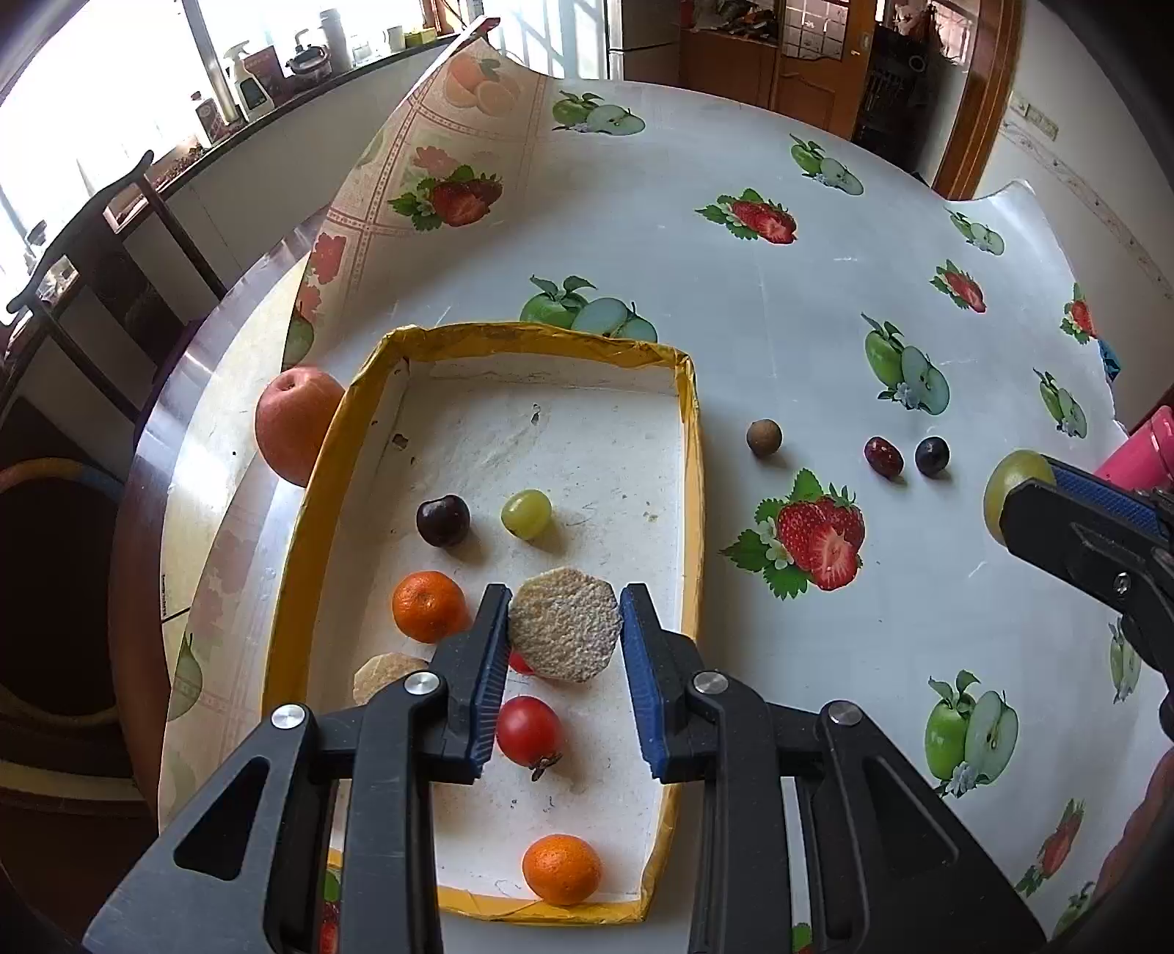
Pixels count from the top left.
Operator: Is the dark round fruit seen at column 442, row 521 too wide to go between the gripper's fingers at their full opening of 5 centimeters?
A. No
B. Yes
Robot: A
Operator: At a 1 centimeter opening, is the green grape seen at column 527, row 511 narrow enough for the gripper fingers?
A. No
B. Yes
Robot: A
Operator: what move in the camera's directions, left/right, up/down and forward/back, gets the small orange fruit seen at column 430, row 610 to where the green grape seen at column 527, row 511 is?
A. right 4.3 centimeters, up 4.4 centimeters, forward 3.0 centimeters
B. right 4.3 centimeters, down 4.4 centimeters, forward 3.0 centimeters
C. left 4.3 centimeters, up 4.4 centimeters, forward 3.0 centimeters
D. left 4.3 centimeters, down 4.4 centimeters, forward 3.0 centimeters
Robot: A
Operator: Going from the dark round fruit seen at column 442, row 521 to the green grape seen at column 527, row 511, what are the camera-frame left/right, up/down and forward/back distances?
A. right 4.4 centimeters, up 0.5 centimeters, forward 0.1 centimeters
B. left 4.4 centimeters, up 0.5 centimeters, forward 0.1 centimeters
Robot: A
